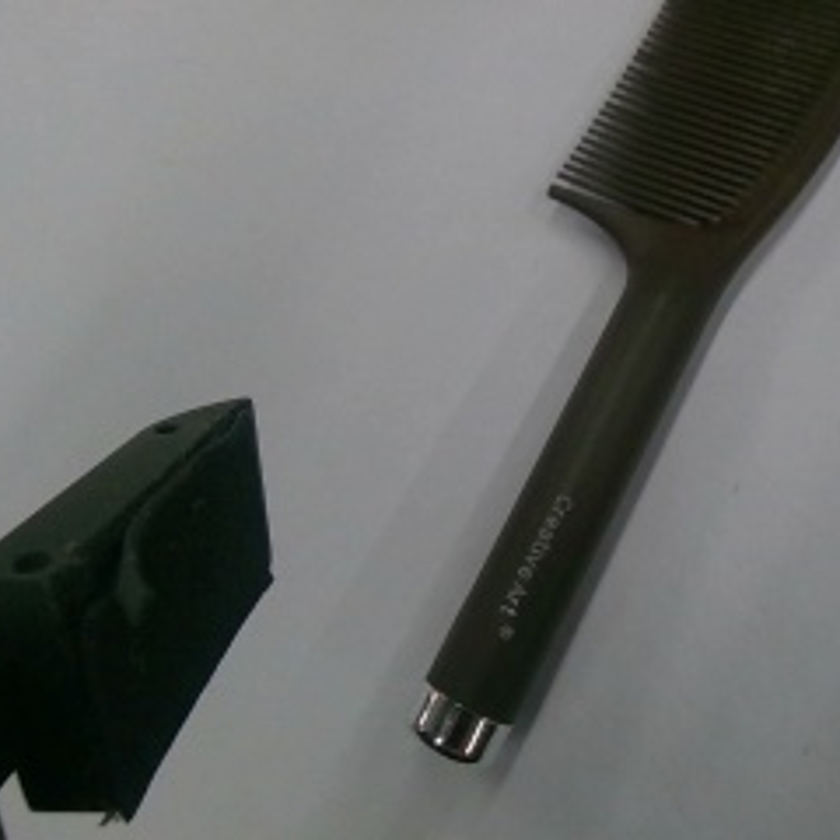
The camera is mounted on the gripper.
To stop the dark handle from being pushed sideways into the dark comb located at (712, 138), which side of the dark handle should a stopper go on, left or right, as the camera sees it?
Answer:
right
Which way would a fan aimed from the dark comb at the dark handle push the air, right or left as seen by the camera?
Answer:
left
